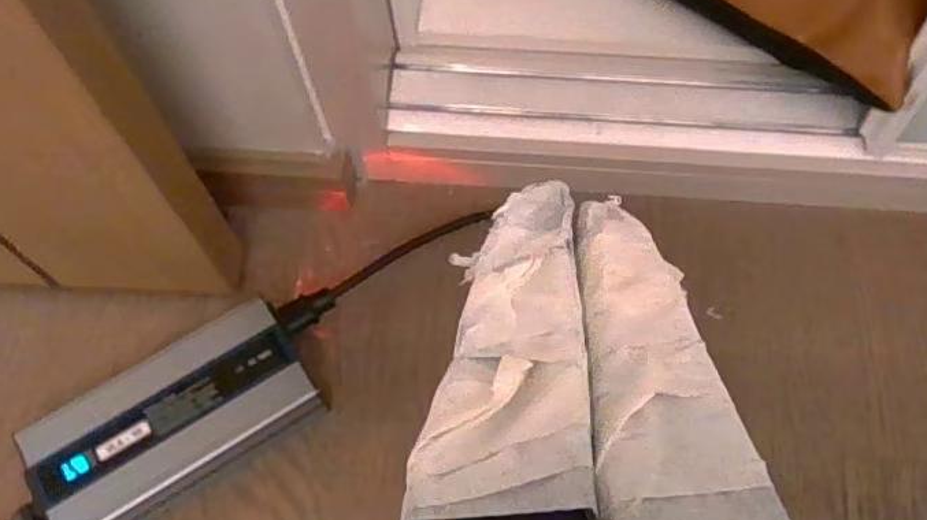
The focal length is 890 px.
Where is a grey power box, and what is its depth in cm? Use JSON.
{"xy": [219, 392], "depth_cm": 67.2}
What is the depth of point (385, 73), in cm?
74.6
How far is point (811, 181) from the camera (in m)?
0.76
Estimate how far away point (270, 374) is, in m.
0.68
